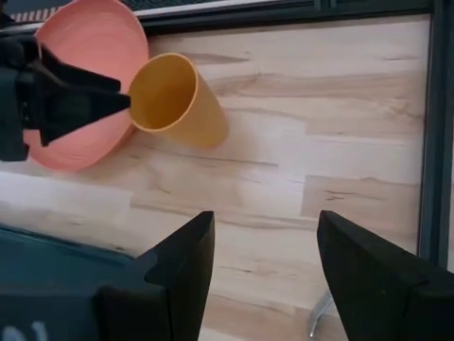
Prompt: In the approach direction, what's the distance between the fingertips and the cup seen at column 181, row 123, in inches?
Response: About 7 inches.

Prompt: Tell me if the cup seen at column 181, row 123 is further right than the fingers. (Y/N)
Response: N

